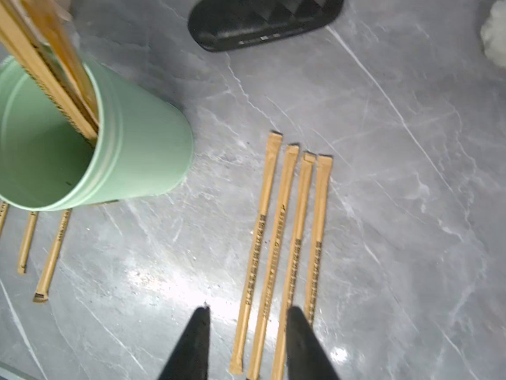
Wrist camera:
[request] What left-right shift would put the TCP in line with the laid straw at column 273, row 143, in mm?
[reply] Probably 36 mm right.
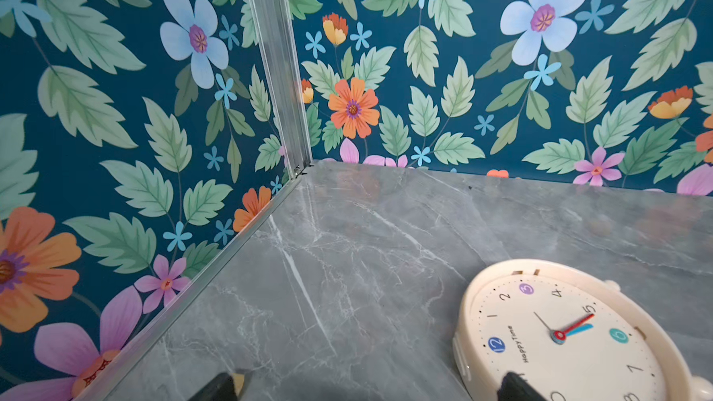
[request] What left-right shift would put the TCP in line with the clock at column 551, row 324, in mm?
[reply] Probably 125 mm right.
